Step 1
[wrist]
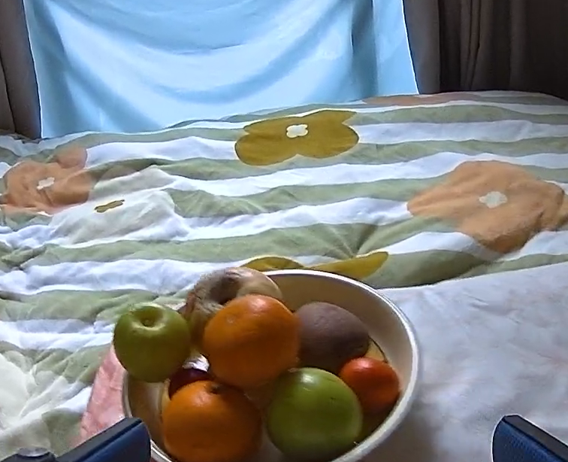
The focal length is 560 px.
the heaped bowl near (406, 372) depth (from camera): 34.3cm.
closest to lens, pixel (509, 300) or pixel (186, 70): Pixel (509, 300).
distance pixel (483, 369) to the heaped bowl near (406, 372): 6.8cm.
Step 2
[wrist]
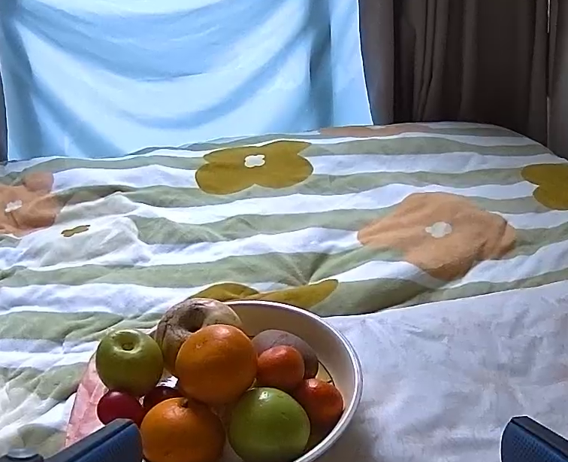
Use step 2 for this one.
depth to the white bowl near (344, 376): 42.1cm.
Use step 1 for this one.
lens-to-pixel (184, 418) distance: 30.2cm.
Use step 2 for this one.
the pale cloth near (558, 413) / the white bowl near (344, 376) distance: 17.9cm.
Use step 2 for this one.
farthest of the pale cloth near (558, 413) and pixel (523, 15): Pixel (523, 15).
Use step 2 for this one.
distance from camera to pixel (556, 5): 138.2cm.
